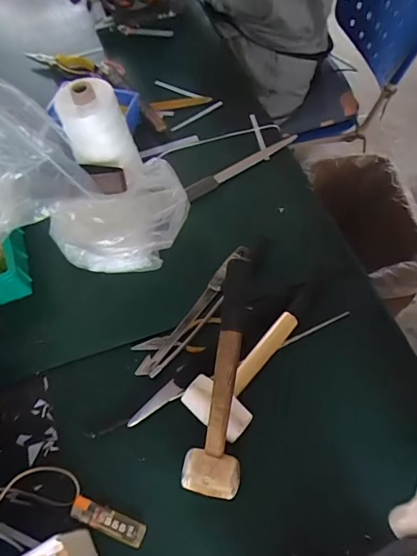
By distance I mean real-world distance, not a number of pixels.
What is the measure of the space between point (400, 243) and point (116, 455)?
0.772 m

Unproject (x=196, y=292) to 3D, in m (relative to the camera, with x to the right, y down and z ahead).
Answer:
(-0.023, 0.028, 0.806)

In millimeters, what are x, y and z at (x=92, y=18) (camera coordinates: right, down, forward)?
(-253, -566, 918)

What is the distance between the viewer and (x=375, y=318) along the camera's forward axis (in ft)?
1.873

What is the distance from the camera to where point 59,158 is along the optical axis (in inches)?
19.83

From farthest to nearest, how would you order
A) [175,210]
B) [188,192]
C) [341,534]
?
1. [188,192]
2. [175,210]
3. [341,534]

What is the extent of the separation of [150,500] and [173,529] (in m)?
0.039

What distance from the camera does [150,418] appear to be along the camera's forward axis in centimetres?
51.5

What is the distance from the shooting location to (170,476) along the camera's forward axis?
1.597ft

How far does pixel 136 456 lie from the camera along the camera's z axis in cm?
50.1

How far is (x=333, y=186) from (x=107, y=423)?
2.776 ft

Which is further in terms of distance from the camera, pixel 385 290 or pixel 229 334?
pixel 385 290

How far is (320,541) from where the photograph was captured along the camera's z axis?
45.0 centimetres

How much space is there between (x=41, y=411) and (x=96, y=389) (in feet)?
0.256

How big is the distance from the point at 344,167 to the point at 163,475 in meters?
0.882

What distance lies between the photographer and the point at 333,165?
3.556ft

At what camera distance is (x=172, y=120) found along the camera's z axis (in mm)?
761

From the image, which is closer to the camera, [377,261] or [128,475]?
[128,475]

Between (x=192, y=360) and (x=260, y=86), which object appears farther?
(x=260, y=86)

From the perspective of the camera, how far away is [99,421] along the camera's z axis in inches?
20.32

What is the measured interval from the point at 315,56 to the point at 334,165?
26.7cm

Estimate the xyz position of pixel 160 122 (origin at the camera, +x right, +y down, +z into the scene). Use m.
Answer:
(-0.081, -0.264, 0.713)

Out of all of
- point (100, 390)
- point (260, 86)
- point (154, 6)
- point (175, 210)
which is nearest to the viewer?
point (100, 390)
